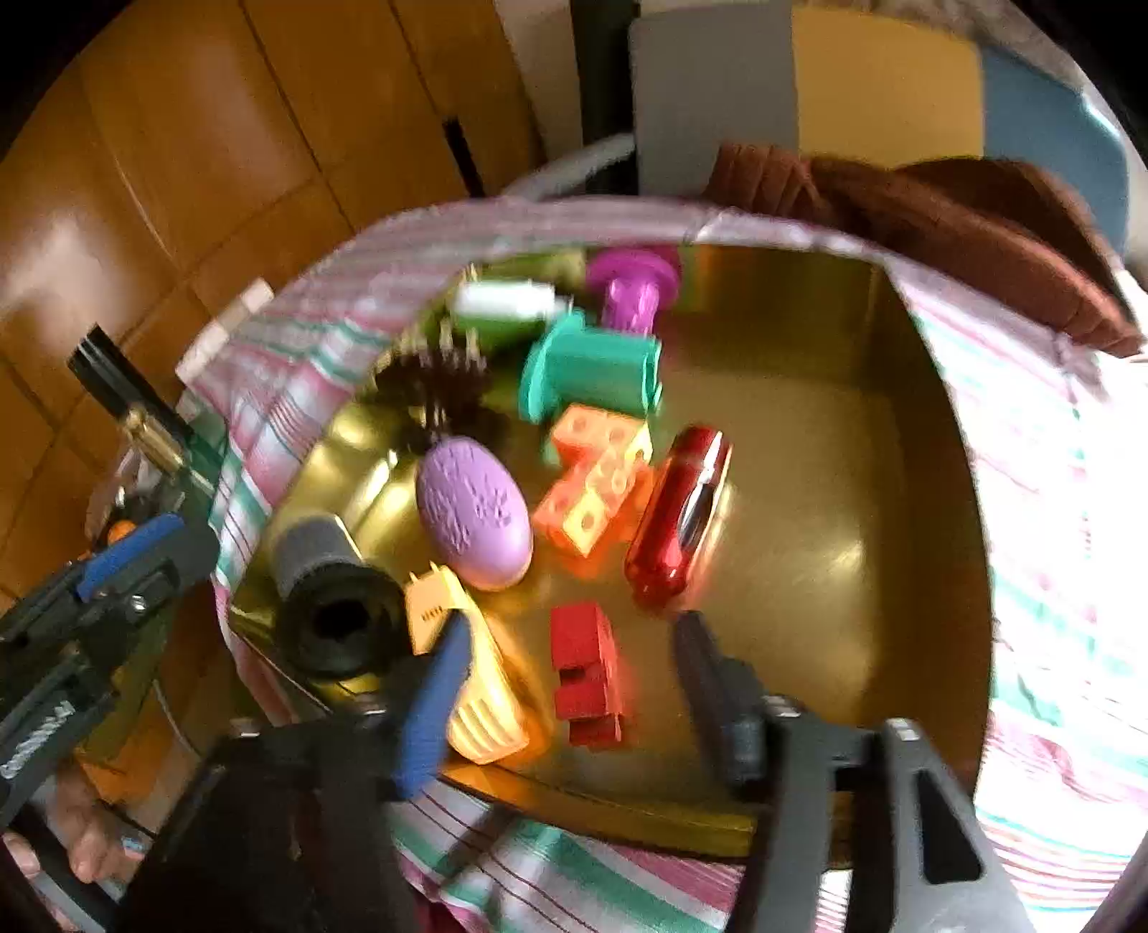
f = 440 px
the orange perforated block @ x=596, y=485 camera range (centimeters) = 17.1
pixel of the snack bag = Not visible.
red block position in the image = x=585, y=672
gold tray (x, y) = x=926, y=446
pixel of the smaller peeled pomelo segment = Not in this picture.
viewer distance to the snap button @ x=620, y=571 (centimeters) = Not found.
